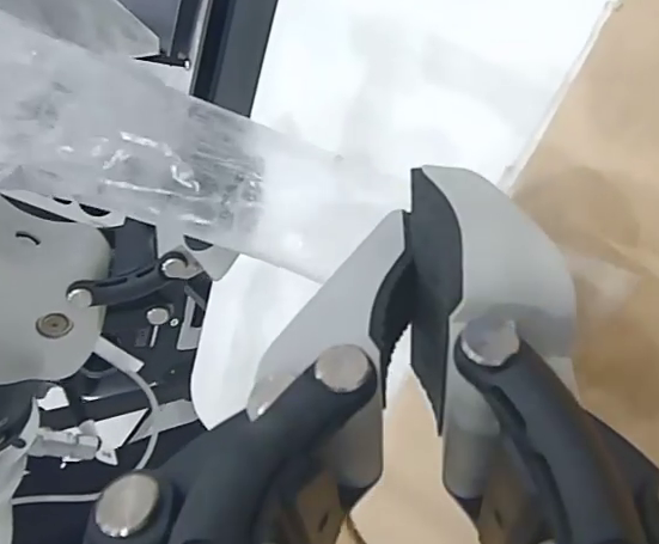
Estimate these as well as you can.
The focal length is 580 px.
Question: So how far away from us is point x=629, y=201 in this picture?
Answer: 0.107 meters.

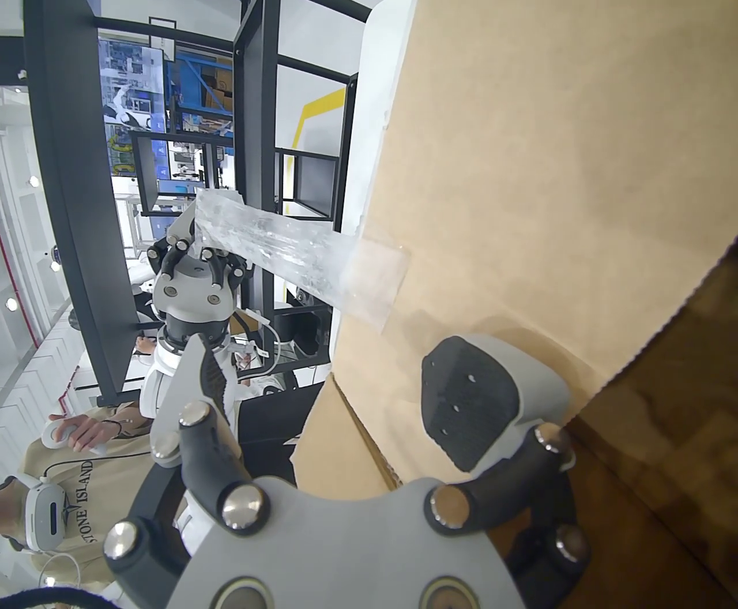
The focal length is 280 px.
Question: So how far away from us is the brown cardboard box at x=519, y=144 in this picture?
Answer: 0.078 meters.

